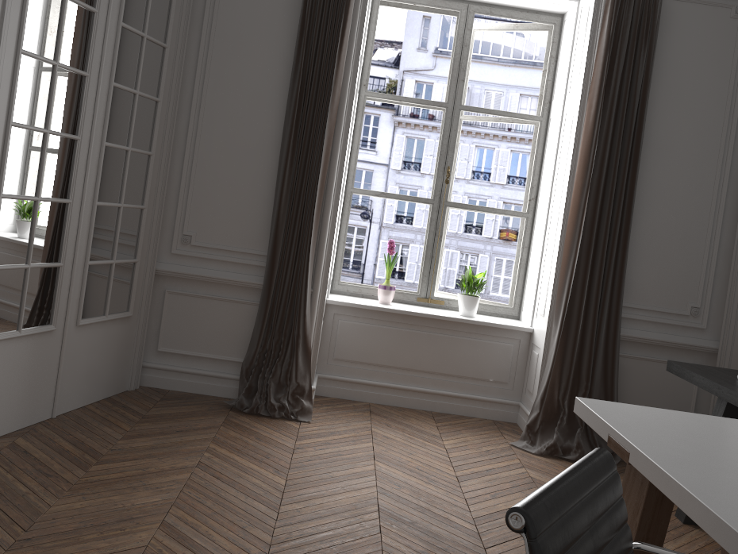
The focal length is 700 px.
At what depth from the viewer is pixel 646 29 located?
14.6 ft

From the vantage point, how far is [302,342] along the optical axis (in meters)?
4.56

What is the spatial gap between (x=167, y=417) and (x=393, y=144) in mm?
4810

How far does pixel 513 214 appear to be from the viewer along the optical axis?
5.29 meters

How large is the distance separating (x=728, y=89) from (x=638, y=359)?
1883 mm

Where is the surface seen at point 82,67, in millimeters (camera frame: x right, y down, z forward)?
(-1476, -1077, 3528)

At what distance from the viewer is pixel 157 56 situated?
4.15 m

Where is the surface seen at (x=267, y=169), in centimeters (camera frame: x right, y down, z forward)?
(-67, -71, 457)

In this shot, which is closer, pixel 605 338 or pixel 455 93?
pixel 605 338

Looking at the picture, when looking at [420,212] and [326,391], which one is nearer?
[326,391]

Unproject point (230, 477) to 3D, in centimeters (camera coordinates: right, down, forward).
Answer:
(-66, 94, 340)

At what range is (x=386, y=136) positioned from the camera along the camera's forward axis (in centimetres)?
805

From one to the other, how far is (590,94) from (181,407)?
3235mm

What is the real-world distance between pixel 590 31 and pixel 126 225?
3208 millimetres

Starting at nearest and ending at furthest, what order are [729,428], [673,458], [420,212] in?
1. [673,458]
2. [729,428]
3. [420,212]

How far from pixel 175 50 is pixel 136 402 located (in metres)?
2.19

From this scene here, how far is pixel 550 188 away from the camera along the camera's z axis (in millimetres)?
4973

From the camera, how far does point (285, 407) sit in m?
4.43

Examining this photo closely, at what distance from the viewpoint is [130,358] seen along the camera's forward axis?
14.7 ft

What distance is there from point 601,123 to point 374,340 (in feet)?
6.97

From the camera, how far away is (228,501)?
3.14 meters

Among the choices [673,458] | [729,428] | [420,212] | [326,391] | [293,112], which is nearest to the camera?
[673,458]
